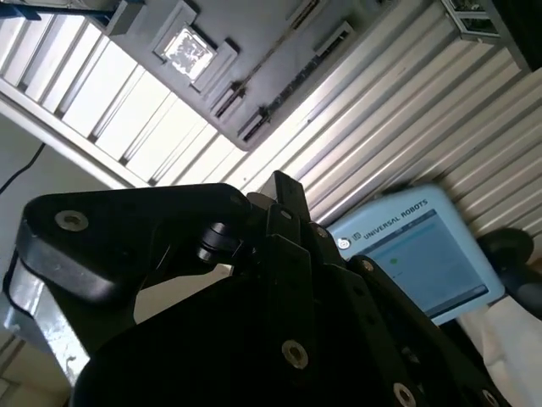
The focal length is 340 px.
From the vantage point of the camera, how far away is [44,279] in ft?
0.224

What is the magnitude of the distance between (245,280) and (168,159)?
1.051 ft

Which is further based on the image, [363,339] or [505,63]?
[505,63]

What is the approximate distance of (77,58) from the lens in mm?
327

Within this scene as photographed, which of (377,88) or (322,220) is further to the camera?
(322,220)

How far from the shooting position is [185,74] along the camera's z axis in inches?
12.51

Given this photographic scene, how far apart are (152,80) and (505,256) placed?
0.466 meters

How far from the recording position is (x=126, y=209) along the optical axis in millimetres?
84

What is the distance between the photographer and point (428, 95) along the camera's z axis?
340 millimetres

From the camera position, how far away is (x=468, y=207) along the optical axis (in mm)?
407

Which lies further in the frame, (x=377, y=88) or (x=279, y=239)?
(x=377, y=88)

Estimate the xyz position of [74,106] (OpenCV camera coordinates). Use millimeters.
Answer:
(-207, -102, 351)

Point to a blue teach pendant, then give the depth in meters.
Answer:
[419,249], 0.402 meters

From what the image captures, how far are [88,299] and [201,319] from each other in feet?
0.077

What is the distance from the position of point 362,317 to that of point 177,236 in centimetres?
5.4

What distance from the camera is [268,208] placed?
121mm

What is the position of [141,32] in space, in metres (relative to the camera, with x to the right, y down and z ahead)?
(-0.120, -0.157, 0.307)

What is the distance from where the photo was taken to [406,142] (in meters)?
0.365

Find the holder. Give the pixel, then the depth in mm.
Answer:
(218, 65), 313 mm
